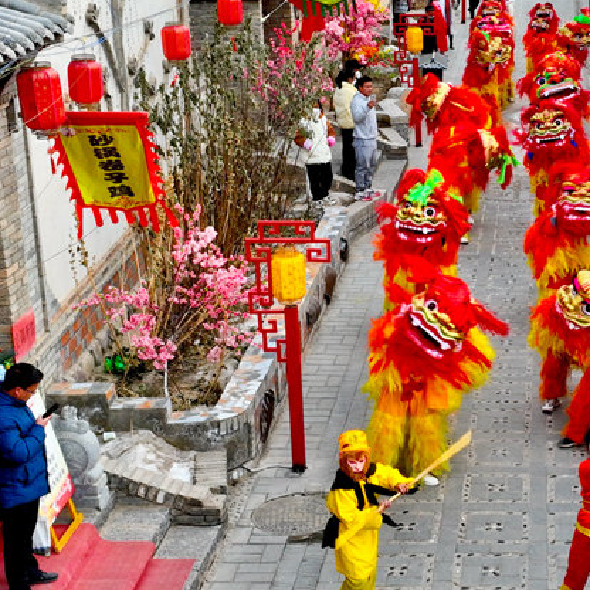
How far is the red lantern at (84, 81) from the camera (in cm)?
1078.1
